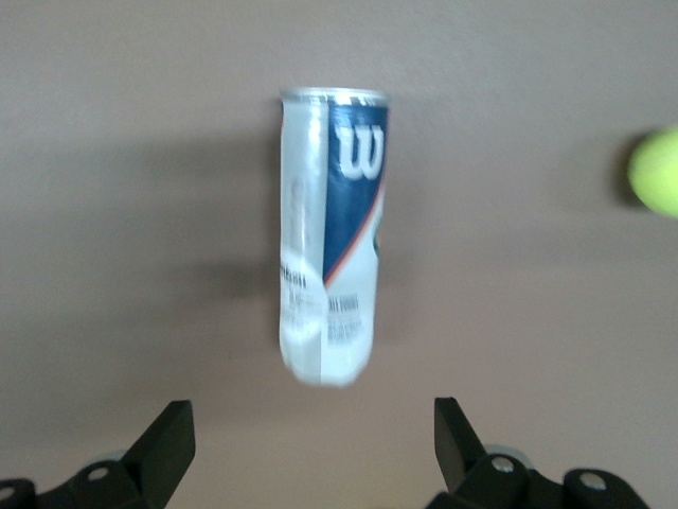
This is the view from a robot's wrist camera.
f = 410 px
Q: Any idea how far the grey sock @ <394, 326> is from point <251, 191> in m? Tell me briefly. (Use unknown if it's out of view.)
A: unknown
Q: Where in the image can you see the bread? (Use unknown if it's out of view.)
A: unknown
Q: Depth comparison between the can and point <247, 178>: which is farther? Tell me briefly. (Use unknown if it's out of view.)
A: That's point <247, 178>.
